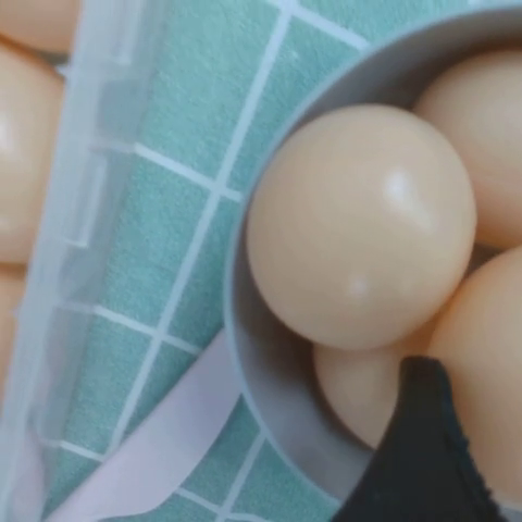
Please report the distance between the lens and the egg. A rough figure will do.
Approx. 111 millimetres

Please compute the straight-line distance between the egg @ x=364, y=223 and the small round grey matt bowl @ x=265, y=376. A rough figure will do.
Approx. 56 millimetres

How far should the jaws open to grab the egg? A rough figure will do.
Approx. 41 millimetres

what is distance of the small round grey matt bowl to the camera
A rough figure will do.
Approx. 151 millimetres

